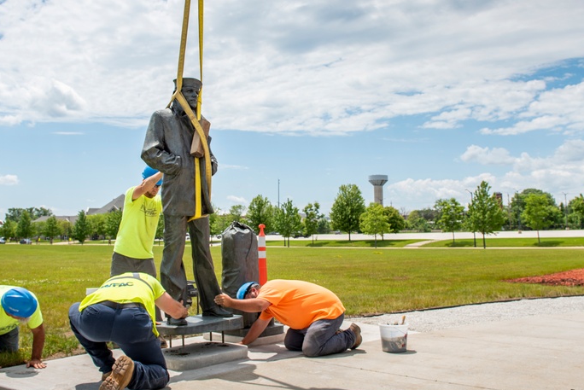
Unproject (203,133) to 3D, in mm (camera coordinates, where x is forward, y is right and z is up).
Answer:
(6363, -930, 647)

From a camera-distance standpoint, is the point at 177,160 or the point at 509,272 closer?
the point at 177,160

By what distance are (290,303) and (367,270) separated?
56.0 feet

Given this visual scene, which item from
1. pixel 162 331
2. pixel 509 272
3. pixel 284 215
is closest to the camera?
pixel 162 331

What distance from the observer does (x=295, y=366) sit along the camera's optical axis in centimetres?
581

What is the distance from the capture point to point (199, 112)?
252 inches

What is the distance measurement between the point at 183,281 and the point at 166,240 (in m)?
0.47

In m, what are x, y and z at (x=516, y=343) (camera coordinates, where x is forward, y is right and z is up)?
(6.84, 2.44, -1.61)

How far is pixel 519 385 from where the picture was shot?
4927 millimetres

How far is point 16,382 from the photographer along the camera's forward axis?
16.6 ft

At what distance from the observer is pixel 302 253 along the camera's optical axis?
150ft

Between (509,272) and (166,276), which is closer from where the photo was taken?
(166,276)

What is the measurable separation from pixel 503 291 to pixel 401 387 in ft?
30.6

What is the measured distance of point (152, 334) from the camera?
4.79 metres

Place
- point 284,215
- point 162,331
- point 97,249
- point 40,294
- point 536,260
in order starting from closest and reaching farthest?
point 162,331 → point 40,294 → point 536,260 → point 97,249 → point 284,215

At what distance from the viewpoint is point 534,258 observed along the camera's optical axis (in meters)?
32.4

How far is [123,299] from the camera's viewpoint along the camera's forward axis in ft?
15.5

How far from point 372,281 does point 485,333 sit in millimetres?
9752

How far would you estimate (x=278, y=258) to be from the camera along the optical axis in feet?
119

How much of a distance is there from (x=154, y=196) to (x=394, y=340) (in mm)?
3095

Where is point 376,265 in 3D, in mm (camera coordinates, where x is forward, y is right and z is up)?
(26581, 3594, -3025)

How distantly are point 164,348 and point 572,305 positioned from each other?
306 inches

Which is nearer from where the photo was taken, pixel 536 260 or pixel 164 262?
pixel 164 262
